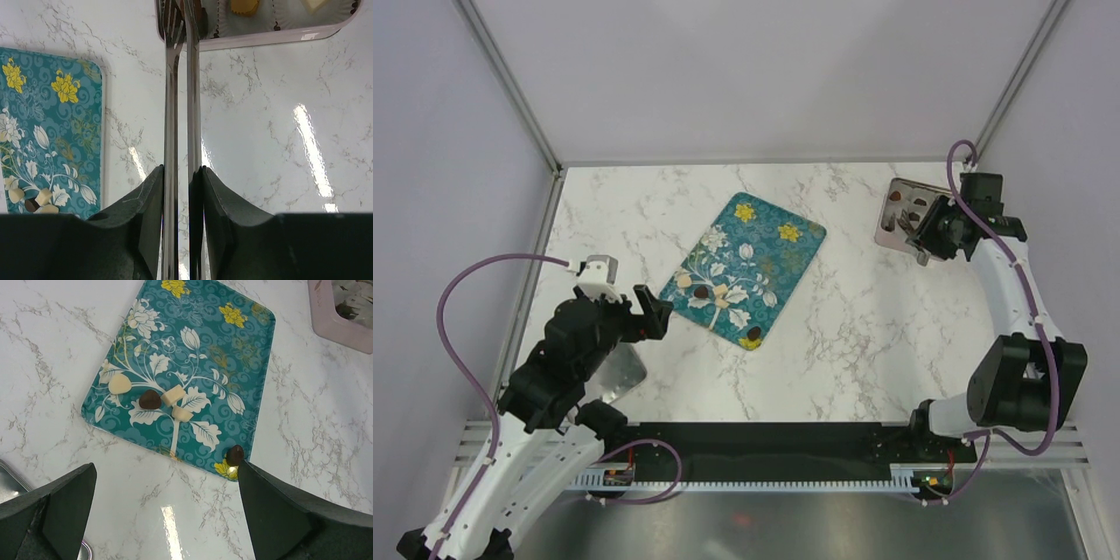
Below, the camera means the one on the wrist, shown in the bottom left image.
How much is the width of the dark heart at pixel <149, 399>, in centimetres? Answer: around 3.3 cm
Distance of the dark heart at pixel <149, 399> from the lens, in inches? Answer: around 14.6 in
